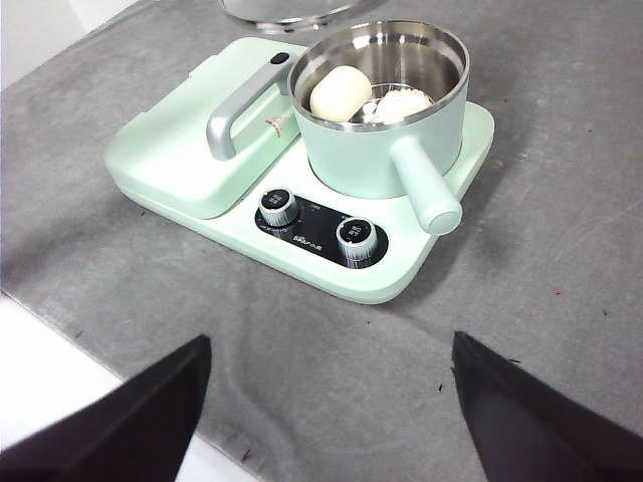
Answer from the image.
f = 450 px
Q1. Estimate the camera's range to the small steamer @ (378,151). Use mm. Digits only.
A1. 369

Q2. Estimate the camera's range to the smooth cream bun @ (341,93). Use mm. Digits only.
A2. 418

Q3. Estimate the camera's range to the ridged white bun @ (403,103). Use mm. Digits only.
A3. 396

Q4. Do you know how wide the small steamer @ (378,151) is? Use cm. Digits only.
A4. 14.4

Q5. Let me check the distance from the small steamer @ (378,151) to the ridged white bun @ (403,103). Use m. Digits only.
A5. 0.059

